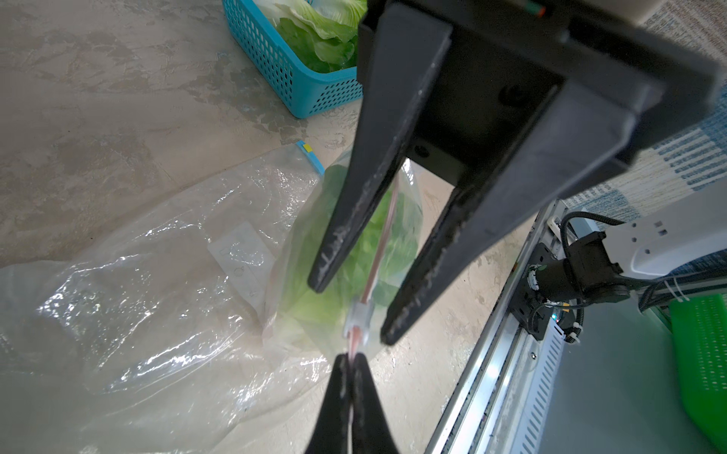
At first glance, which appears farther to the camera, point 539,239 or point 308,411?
point 539,239

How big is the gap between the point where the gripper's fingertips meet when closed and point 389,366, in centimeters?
24.5

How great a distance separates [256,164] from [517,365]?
1.530ft

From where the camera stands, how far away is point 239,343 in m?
0.252

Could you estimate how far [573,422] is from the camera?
38.2 centimetres

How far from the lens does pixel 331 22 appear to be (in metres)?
0.372

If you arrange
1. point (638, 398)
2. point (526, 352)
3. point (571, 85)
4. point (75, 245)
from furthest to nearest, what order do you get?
point (638, 398) → point (526, 352) → point (75, 245) → point (571, 85)

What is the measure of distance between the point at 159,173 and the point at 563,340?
0.655m

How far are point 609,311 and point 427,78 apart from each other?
2.389ft

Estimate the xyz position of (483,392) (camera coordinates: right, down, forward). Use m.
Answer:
(0.179, 0.218, 0.343)

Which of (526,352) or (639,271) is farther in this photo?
(526,352)

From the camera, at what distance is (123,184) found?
10.53 inches

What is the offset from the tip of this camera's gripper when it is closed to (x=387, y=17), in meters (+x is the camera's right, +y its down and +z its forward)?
(0.011, -0.109, -0.017)

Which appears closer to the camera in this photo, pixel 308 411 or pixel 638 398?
pixel 308 411

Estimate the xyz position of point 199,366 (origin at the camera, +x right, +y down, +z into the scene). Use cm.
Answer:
(-13.9, 12.6, 23.3)

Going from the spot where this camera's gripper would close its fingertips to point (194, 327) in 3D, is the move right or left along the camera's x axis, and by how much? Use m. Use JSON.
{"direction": "left", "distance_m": 0.150}

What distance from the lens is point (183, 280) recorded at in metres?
0.254

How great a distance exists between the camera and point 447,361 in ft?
1.122

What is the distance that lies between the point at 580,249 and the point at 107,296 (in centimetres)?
59.1

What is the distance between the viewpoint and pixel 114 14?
13.48 inches

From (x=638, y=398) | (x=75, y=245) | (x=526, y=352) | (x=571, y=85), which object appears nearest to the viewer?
(x=571, y=85)

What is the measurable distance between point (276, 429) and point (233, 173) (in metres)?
0.264

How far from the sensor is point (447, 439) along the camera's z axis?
11.87 inches

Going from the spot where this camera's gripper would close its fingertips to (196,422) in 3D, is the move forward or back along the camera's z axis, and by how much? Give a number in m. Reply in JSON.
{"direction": "forward", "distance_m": 0.123}

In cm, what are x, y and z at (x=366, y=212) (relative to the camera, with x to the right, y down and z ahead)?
(0.5, -0.3, 9.2)

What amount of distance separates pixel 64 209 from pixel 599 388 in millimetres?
770

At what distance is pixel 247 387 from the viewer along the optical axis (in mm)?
241
